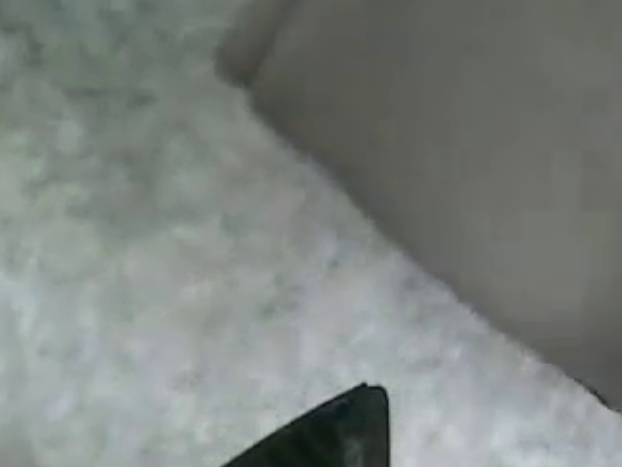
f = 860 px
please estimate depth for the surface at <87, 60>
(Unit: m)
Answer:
0.138 m
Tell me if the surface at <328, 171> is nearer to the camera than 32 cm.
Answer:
yep
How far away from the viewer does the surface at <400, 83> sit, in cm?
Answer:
12.5 cm
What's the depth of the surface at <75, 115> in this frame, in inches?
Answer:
5.7 in
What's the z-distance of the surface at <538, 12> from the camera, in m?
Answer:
0.113 m
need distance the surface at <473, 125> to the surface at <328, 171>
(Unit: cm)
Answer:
2.5 cm
